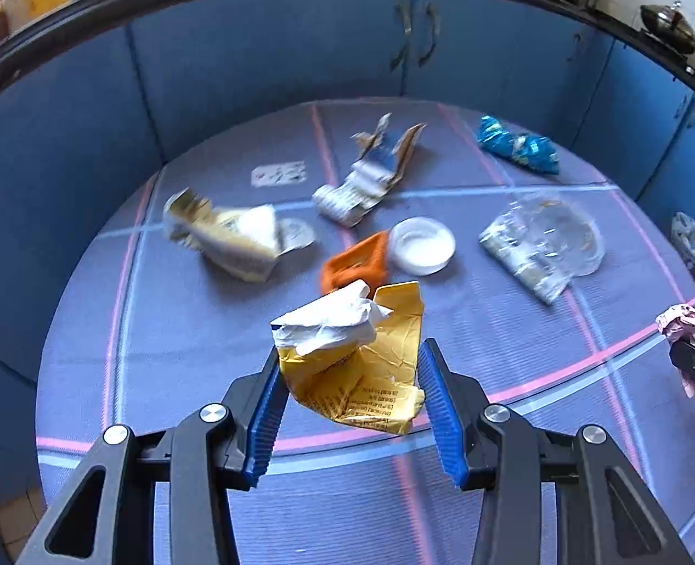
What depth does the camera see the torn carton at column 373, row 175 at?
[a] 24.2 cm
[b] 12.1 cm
a

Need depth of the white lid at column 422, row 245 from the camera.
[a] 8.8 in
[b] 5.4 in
a

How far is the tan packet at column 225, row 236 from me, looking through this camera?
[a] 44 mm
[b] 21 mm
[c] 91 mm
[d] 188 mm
d

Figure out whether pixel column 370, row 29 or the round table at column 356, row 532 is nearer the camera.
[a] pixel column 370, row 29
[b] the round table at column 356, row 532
b

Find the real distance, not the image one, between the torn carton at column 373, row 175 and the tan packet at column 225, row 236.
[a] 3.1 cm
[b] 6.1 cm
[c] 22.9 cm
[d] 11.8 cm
d

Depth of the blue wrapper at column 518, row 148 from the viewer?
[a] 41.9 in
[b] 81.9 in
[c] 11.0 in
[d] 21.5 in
c

